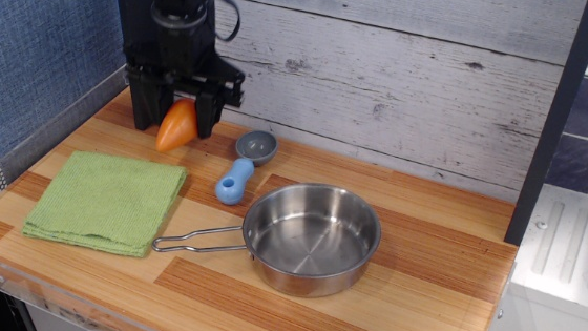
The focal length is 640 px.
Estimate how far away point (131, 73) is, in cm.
53.0
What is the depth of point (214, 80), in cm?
50.0
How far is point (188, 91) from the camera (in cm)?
52.4
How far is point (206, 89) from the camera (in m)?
0.52
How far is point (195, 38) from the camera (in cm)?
47.4
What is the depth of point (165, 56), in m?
0.49
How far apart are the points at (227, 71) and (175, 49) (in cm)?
4.4
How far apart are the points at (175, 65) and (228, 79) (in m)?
0.04
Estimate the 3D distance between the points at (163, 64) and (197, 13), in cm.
5.8
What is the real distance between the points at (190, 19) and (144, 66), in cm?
8.2
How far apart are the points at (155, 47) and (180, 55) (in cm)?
3.7
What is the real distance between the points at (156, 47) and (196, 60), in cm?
4.4
